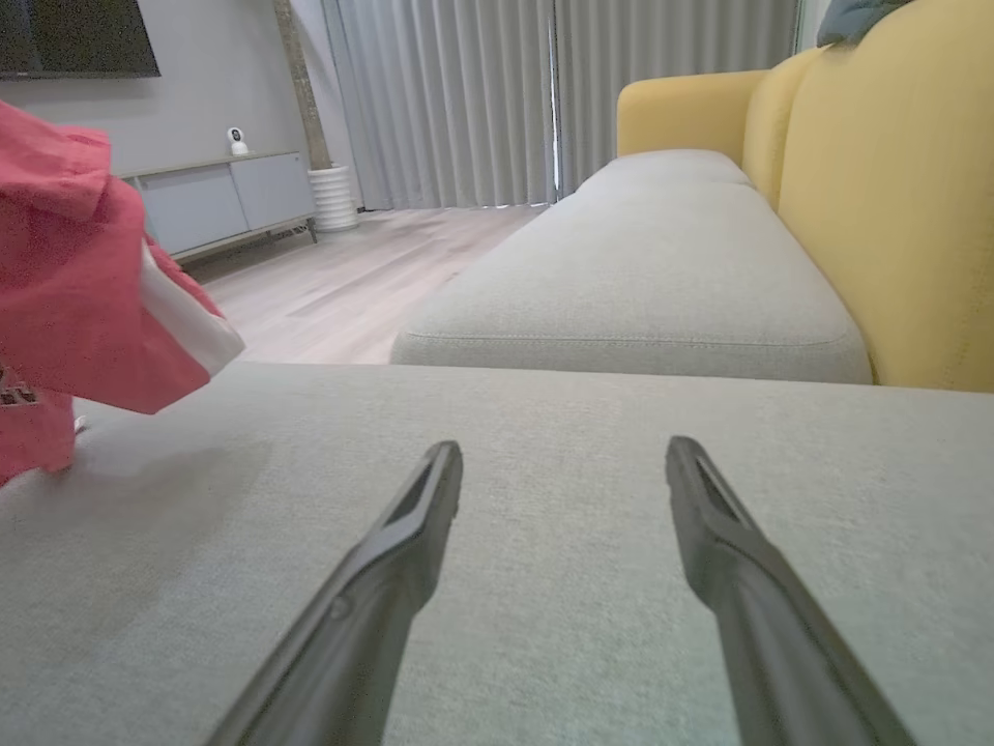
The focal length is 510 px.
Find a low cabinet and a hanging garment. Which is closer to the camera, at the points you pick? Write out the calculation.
Low cabinet: pixel (225, 198), depth ≈ 232.6 cm
Hanging garment: pixel (38, 270), depth ≈ 22.3 cm
Depths: 22.3 < 232.6
Closer: hanging garment
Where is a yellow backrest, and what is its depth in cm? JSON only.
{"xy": [990, 198], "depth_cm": 38.4}
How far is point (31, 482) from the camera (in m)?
0.30
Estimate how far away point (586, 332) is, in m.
0.56
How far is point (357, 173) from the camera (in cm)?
380.9
